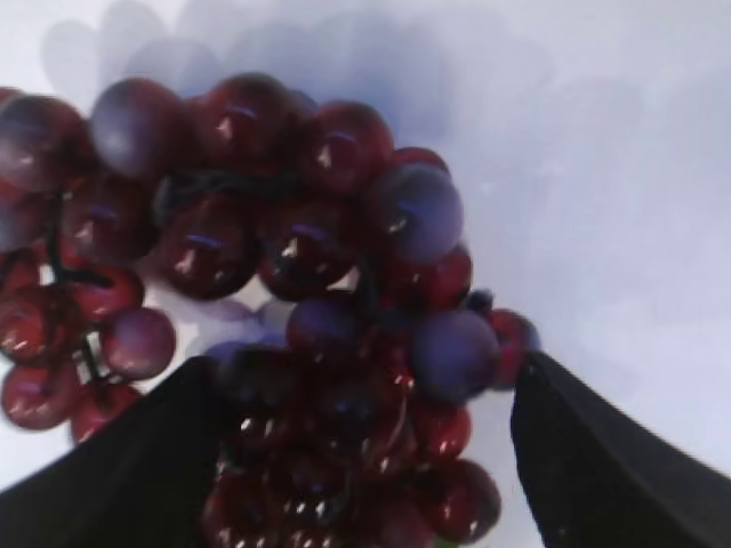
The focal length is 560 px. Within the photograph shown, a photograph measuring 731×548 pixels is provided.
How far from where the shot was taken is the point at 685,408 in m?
0.161

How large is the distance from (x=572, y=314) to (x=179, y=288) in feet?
0.340

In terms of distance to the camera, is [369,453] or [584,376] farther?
[584,376]

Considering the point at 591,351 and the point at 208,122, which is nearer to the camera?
the point at 208,122

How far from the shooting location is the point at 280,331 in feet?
0.545

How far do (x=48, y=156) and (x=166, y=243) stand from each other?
0.094 ft

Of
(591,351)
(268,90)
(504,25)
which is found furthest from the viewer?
(591,351)

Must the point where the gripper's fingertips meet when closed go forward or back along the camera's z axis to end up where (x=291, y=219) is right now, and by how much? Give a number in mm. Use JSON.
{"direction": "back", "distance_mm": 19}

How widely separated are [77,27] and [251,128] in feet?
0.238

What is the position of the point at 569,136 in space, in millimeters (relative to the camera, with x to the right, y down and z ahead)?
(48, -28, 135)

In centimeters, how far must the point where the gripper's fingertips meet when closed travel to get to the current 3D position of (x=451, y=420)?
2.3

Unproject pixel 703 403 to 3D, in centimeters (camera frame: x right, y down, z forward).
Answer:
(9.4, 4.3, 15.9)

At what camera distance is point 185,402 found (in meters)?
0.099

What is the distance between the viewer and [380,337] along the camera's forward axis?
0.114 meters

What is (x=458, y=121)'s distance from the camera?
0.449 feet

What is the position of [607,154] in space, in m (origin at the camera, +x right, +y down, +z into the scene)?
(0.057, -0.024, 0.135)

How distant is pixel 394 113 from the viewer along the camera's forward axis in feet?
0.452

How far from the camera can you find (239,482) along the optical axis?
0.369 feet

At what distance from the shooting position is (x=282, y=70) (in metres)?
0.137

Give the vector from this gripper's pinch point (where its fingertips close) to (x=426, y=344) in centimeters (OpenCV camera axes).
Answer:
(1.2, -0.8, -1.4)

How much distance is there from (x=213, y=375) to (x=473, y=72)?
89mm

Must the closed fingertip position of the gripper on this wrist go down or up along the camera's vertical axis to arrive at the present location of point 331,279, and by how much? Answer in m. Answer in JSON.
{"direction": "up", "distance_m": 0.020}

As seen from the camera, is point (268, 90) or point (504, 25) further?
point (504, 25)

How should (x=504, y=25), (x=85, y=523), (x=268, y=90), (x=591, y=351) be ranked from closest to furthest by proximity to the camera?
1. (x=85, y=523)
2. (x=268, y=90)
3. (x=504, y=25)
4. (x=591, y=351)

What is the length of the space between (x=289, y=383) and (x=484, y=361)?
37mm

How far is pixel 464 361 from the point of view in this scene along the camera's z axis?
0.105 m

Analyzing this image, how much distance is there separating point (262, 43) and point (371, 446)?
0.095m
